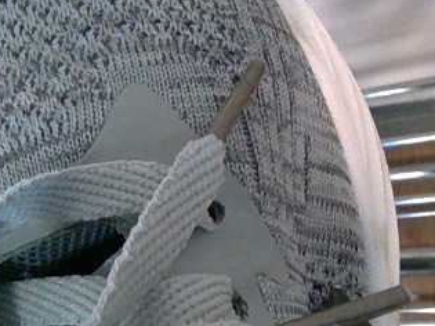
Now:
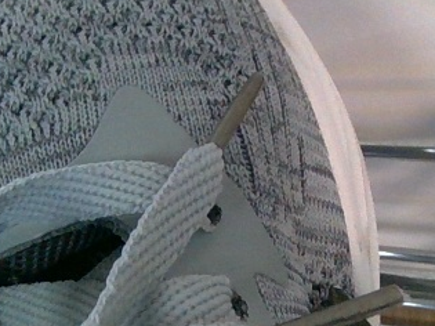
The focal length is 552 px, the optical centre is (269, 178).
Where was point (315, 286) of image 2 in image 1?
on the gripper
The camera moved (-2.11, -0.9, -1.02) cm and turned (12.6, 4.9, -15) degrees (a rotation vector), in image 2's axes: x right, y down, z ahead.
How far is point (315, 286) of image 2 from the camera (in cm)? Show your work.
Match in image 1: it moves with the camera, so can't triangulate
Depth by eye: about 9.0 cm
